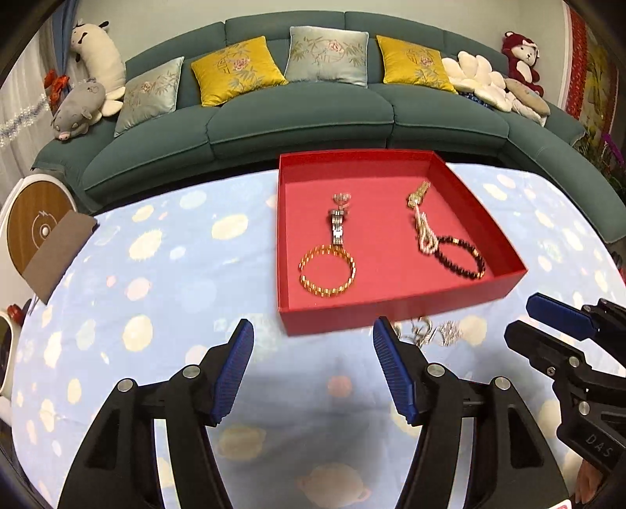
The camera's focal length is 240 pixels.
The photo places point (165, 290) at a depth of 23.7 cm.
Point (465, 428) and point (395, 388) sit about 13.8 cm from each other.
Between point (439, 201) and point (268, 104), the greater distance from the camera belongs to point (268, 104).
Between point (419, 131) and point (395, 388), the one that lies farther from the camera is point (419, 131).
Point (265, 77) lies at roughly 87.7 cm from the camera.
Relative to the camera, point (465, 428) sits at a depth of 13.5 cm.
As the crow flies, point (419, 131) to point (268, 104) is 58.8 cm.
